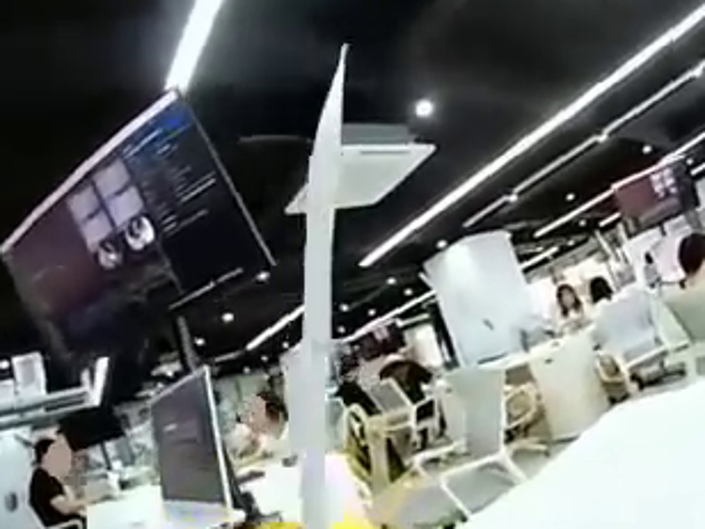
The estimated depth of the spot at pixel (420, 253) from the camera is 5.50 m.
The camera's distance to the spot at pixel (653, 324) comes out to 3.11 m.
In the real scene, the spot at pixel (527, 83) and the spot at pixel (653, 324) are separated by 2.21 m, point to point.
